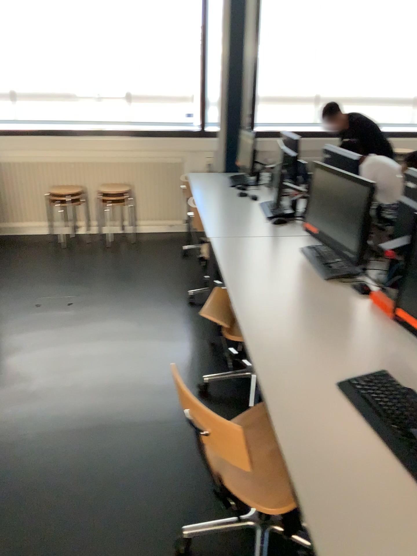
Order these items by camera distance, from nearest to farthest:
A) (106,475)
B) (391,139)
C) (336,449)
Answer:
(336,449) → (106,475) → (391,139)

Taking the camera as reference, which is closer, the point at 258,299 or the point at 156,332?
the point at 258,299

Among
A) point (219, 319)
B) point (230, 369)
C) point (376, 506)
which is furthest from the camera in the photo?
point (230, 369)

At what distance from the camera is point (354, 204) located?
2.19 m

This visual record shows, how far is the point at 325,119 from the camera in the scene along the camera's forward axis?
174 inches

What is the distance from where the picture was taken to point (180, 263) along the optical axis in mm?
4402

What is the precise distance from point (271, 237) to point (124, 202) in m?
2.42

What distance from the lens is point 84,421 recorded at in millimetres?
2316

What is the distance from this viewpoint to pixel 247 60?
14.8ft

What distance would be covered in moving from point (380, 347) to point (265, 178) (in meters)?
2.90

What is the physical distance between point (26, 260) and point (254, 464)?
3.57m

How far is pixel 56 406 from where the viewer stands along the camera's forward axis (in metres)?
2.42

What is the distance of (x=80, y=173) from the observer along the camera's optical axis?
489 cm

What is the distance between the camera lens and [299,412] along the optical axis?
1.31 m

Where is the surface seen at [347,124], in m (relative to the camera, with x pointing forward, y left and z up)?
(4.26, -1.29, 1.37)

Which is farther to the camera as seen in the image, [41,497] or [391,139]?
[391,139]

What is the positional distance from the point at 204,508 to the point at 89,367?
1204mm

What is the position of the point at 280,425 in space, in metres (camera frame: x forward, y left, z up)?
(1.28, -0.20, -0.43)

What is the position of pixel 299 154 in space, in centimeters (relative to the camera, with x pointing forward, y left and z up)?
(456, -91, 116)

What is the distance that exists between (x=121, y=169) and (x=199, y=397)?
3.16m

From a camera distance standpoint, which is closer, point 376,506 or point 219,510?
point 376,506

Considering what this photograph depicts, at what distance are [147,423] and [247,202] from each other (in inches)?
79.1

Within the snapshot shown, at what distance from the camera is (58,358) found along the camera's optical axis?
2.84m
